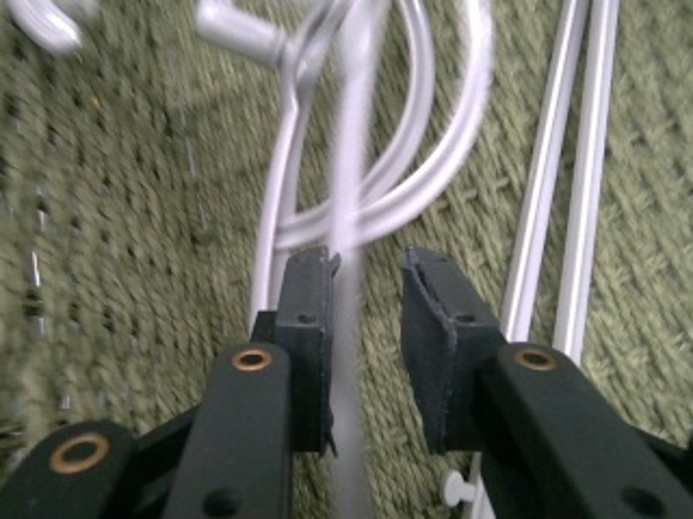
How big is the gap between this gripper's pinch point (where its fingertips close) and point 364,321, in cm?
6.9

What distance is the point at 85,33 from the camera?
0.150 m

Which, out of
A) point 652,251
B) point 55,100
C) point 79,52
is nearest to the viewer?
point 55,100

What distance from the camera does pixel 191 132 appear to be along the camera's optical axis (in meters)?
0.209

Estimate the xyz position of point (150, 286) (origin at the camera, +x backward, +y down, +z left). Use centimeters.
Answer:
(-14.4, 0.9, 6.2)

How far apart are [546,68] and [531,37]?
1.6 cm

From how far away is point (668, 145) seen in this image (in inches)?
7.05

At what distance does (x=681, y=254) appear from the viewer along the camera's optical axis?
0.169m

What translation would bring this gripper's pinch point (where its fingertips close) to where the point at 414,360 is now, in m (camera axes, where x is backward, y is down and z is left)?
(0.020, 0.013, -0.010)

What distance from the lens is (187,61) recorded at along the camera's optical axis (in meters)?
0.219

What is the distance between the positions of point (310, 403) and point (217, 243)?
132 mm

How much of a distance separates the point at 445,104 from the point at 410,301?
0.127m

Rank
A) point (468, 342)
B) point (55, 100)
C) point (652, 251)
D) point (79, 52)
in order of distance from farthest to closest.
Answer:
point (652, 251), point (79, 52), point (55, 100), point (468, 342)

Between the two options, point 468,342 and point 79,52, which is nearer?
point 468,342

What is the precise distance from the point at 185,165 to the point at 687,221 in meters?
0.197

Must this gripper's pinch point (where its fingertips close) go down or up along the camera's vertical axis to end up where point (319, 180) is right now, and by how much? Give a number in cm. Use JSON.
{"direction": "up", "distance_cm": 3.9}

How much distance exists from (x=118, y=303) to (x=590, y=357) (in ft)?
0.498

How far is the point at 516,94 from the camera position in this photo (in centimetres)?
19.3

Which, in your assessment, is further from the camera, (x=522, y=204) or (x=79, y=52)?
(x=522, y=204)

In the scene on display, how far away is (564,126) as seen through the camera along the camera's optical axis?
0.610 feet

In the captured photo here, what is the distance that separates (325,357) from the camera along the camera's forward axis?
7.8 centimetres

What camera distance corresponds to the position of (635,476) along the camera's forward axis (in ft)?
0.165

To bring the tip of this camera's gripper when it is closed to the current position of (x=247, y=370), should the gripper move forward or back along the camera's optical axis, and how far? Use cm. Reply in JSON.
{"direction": "back", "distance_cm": 4.6}

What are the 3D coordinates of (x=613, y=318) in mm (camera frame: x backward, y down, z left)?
(-167, 21, -92)

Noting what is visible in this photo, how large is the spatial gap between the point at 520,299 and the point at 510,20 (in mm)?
120

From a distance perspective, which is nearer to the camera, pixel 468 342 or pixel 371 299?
pixel 468 342

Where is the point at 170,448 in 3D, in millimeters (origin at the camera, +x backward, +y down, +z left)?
(-64, 27, 25)
